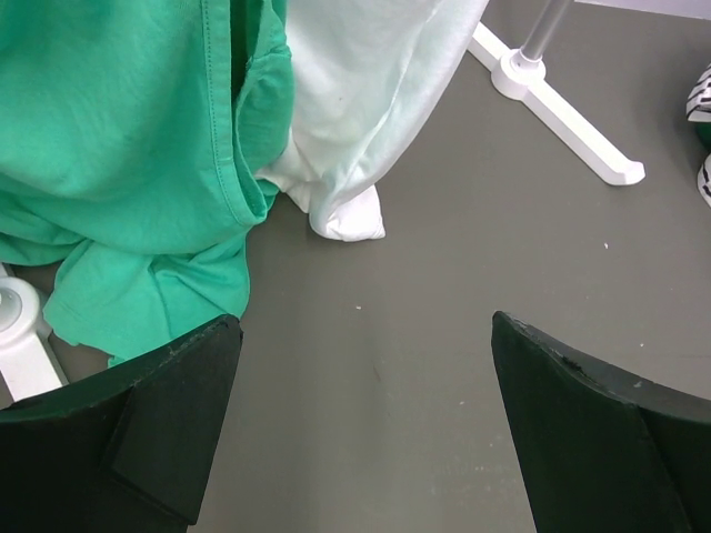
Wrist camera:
Prompt: Is the spot at <586, 384> more distant from the camera than 7 centimeters?
Response: Yes.

Prompt: what depth is the spot at <1, 168> at
A rough figure will do. Use a full sentence.
Response: Along the camera's viewing axis, the spot at <1, 168> is 21 centimeters out.

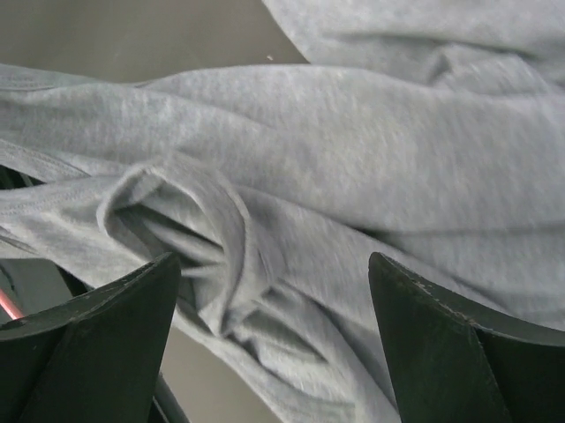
Prompt: Is the spot at <303, 338> more distant from the camera than 30 centimeters?
Response: No.

Prompt: what depth is the spot at <272, 265> at
A rough figure will do. Use a full sentence.
Response: Along the camera's viewing axis, the spot at <272, 265> is 19 centimeters out.

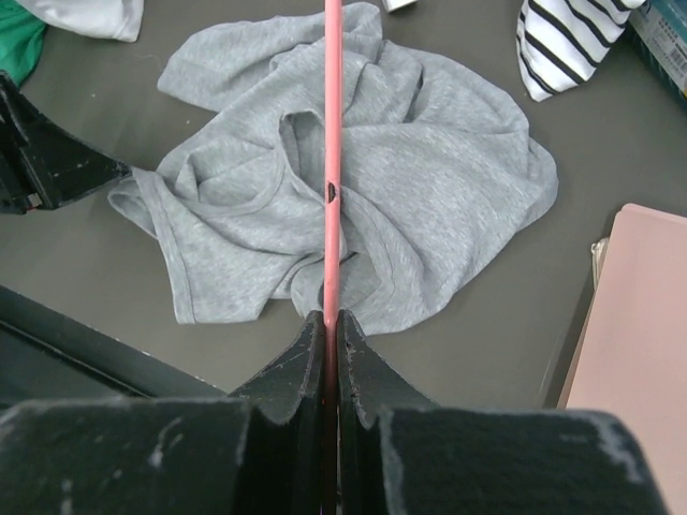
Prompt: Is the spot at <269, 168> more distant from the camera than 25 centimeters?
Response: Yes.

Prompt: what depth is the spot at <29, 292> at
A rough figure will do. Use a full sentence.
Response: Along the camera's viewing axis, the spot at <29, 292> is 43 centimeters out.

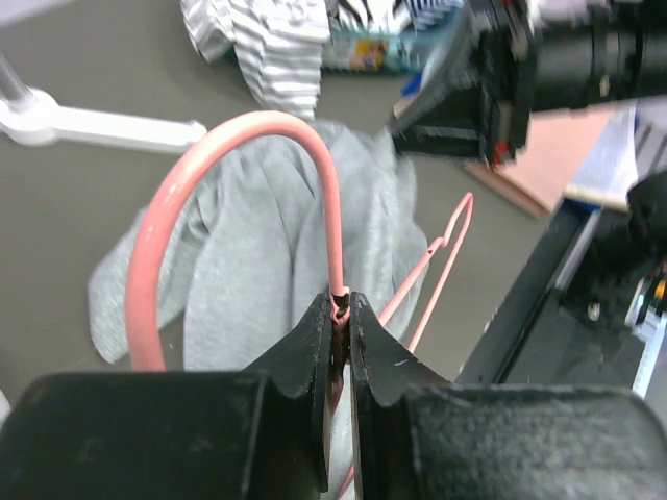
Prompt: Is the spot at <315, 116> more distant from the camera than 40 centimeters?
Response: Yes.

Prompt: what depth is the spot at <618, 302> at
A rough figure will do. Use a full sentence.
Response: Along the camera's viewing axis, the spot at <618, 302> is 46 centimeters out.

